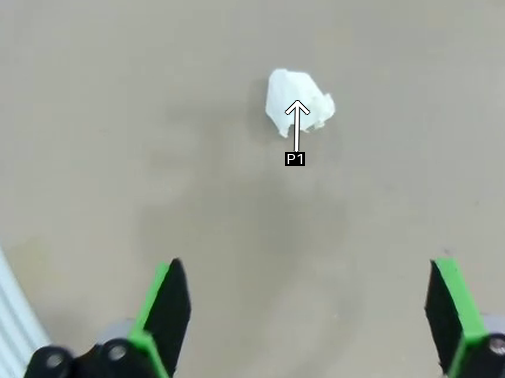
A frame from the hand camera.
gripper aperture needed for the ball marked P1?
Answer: 5.5 cm
